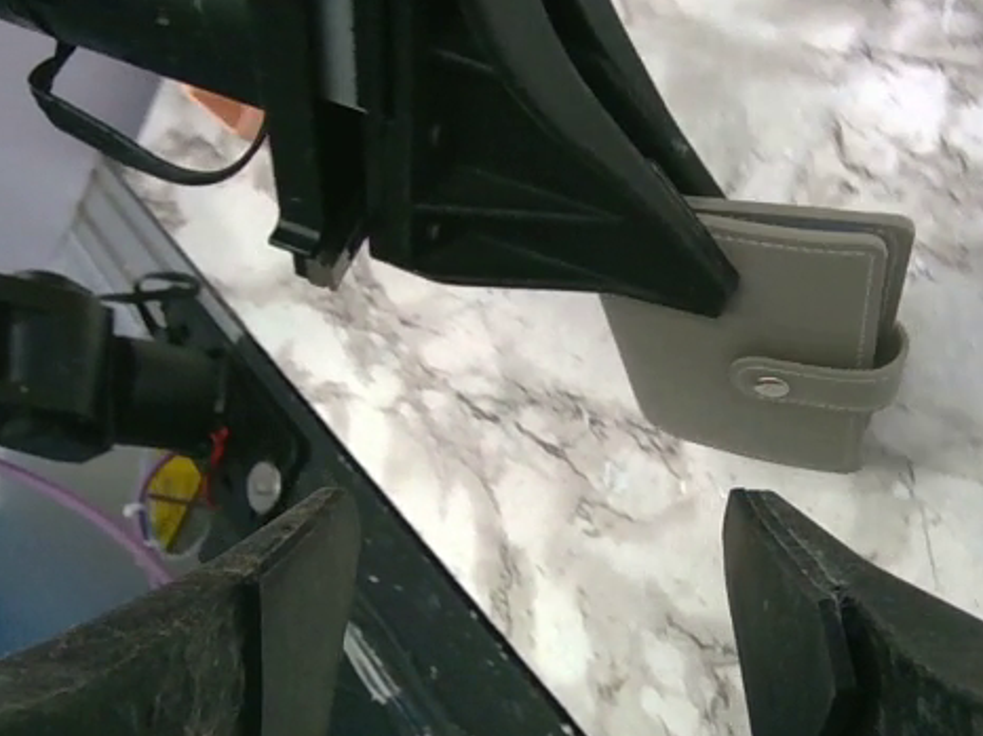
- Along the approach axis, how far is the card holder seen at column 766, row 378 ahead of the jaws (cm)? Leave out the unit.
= 7.7
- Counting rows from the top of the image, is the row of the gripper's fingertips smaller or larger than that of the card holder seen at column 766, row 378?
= Larger
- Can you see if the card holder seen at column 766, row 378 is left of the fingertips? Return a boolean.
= False
